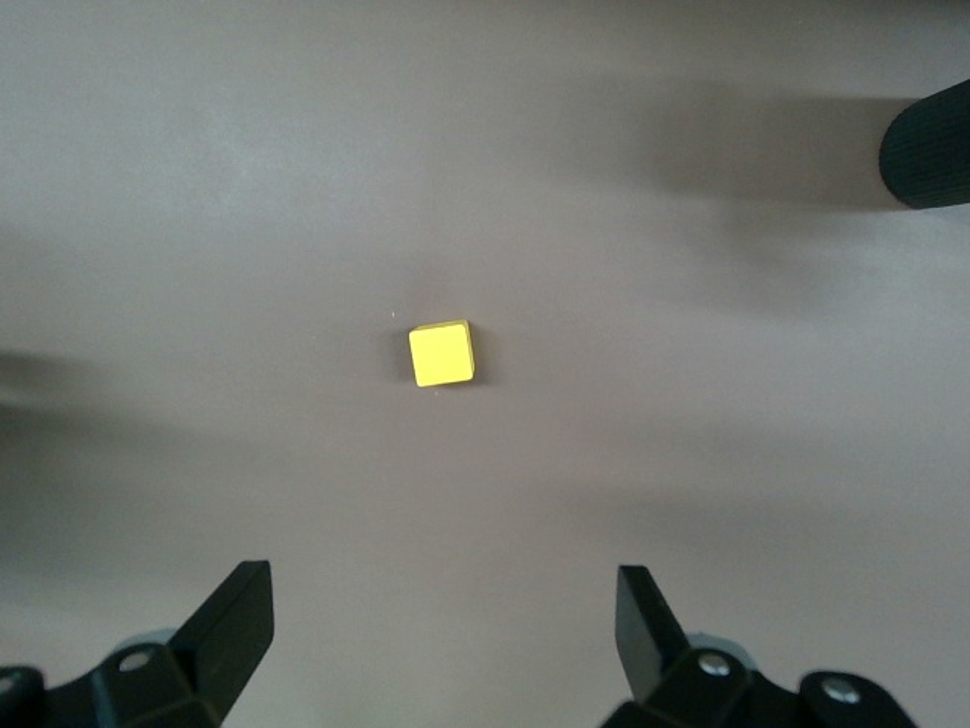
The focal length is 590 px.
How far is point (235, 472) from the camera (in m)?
0.58
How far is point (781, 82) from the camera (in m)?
0.51
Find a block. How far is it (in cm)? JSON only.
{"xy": [441, 352], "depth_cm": 50.9}
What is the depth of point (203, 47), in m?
0.52
